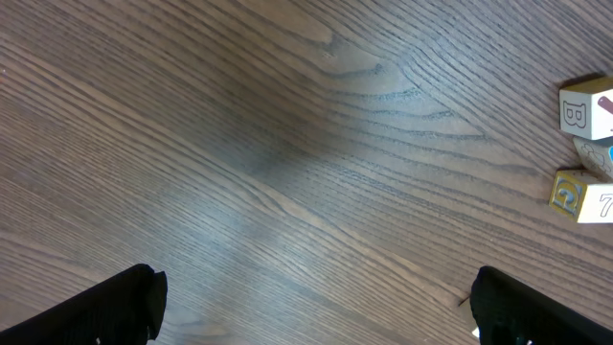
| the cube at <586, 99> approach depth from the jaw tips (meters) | 0.123 |
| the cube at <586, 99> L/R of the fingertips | right |
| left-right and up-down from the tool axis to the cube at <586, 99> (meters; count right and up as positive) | (0.175, 0.029) |
